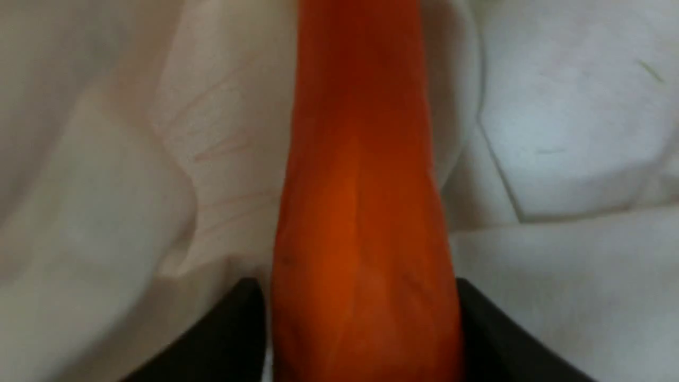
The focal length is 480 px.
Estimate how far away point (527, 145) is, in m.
0.123
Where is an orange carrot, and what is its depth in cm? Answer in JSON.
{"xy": [366, 308], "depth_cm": 7.8}
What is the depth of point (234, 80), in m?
0.138
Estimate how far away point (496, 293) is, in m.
0.125
